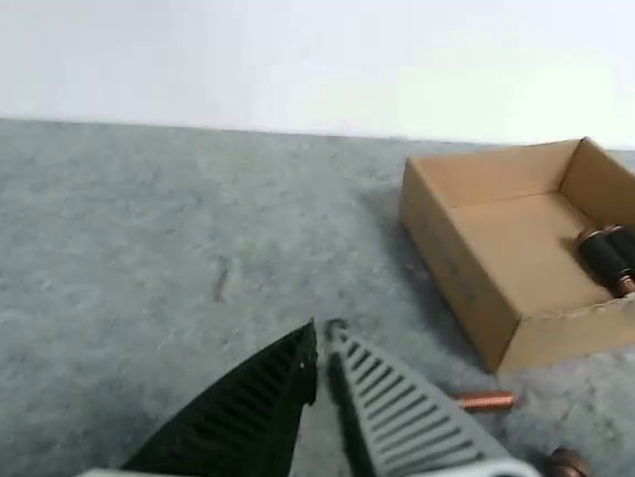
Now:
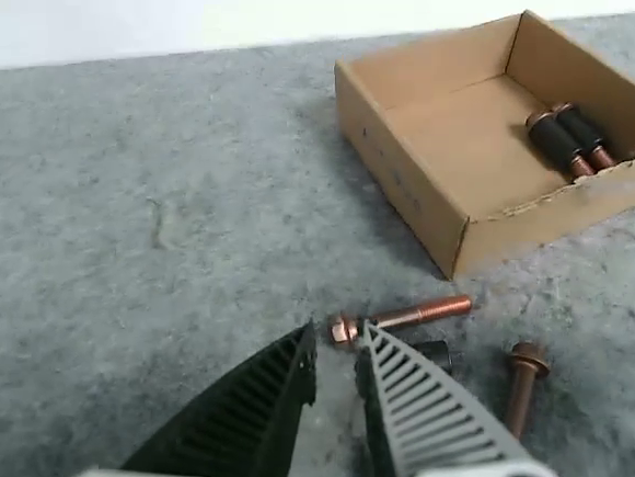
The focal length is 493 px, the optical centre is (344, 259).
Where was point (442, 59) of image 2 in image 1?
[502, 170]
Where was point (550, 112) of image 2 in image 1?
[601, 231]
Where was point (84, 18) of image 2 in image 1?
[187, 91]
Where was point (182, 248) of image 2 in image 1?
[240, 303]
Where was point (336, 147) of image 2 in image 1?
[394, 233]
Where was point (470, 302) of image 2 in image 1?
[512, 399]
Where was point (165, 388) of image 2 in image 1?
hidden
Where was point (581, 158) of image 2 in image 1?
[630, 277]
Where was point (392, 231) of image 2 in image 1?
[440, 319]
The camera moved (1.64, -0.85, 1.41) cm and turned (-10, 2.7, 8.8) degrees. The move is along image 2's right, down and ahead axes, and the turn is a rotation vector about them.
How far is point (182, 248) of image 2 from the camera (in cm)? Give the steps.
Match in image 1: (240, 303)
Lens distortion: small
Without the rotation = (240, 303) rotated by (10, -2.7, -8.8) degrees = (217, 234)
Disparity in x = 217 − 182 = 35 px
Pixels from centre = 217 − 344 = -127 px
Depth = (focal length × move right − pixels from centre × move ahead) / disparity = (493 × 1.64 − (-127) × 1.41) / 35 = (808.52 − (-179.07)) / 35 = 987.59 / 35 = 28.2 cm
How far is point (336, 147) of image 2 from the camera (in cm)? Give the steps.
Match in image 1: (394, 233)
Lens distortion: small
Without the rotation = (394, 233) rotated by (10, -2.7, -8.8) degrees = (360, 140)
Disparity in x = 360 − 336 = 24 px
Pixels from centre = 360 − 344 = 16 px
Depth = (focal length × move right − pixels from centre × move ahead) / disparity = (493 × 1.64 − 16 × 1.41) / 24 = (808.52 − 22.56) / 24 = 785.96 / 24 = 32.7 cm
